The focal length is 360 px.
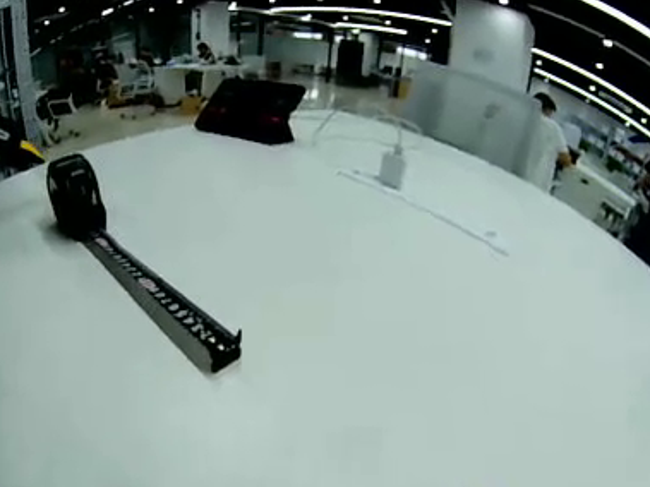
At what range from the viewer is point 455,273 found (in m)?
0.359

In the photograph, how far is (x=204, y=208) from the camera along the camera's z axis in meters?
0.386

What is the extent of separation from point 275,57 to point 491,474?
6.033 m

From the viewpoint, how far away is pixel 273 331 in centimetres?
24.6

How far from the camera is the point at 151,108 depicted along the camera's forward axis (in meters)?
4.012

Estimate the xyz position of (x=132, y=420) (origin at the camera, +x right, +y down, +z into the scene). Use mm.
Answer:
(-106, 98, 164)

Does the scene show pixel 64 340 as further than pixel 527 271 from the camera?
No

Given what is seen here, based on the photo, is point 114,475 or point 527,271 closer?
point 114,475

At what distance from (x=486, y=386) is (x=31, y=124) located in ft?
4.528

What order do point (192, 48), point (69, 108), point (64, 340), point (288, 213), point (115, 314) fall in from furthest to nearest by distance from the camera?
1. point (192, 48)
2. point (69, 108)
3. point (288, 213)
4. point (115, 314)
5. point (64, 340)

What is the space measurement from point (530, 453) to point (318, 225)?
294 mm

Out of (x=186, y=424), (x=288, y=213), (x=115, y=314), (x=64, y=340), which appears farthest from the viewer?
(x=288, y=213)

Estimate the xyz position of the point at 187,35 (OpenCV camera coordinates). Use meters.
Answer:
(-1.844, -3.341, 4.689)

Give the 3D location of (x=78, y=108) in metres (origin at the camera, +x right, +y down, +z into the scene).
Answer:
(-3.227, -2.096, 3.990)

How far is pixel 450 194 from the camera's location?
0.563 metres

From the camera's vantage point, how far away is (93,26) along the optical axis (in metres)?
3.745

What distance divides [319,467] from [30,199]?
504 millimetres

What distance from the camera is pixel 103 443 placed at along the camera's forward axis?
0.147 m

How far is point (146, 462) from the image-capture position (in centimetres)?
14.5

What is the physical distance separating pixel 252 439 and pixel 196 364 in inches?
2.50

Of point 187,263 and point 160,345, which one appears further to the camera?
point 187,263

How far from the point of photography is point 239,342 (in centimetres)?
21.7

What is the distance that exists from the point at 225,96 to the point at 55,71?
4.959 meters
